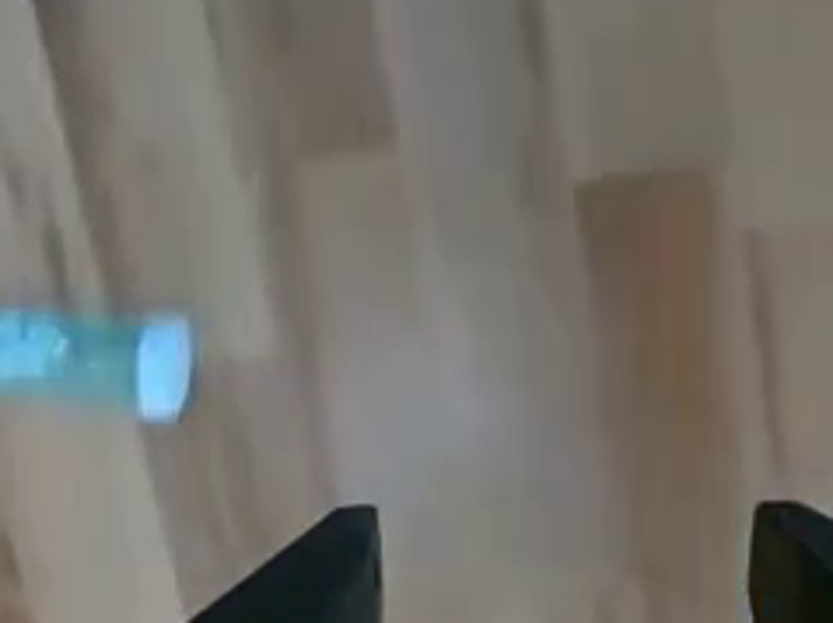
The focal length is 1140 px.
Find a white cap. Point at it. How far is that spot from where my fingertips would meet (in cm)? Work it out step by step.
Where the fingertips would meet: at (588, 548), depth ≈ 10.9 cm
White cap: at (162, 341), depth ≈ 31.2 cm
Ahead = object depth - fingertip depth = 31.2 - 10.9 = 20.3 cm
Right of the fingertips ≈ -9.8 cm
Down from the fingertips ≈ -2.2 cm
Straight-line distance = √(ahead² + right² + down²) = √(20.3² + (-9.8)² + (-2.2)²) = 22.6 cm
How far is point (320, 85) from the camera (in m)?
0.30
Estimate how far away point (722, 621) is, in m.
0.34
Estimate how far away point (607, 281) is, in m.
0.31
